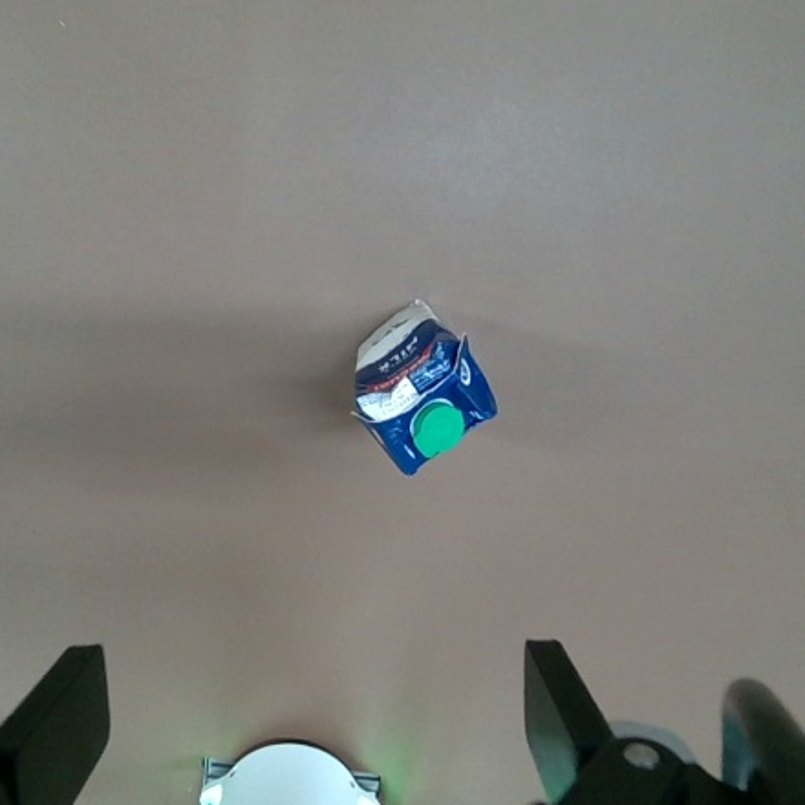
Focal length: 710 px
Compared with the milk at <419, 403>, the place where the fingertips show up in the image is lower.
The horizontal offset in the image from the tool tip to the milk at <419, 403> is 5 cm right.
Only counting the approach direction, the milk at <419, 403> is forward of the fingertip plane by 28 cm.
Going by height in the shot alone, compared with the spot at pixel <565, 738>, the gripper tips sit higher.
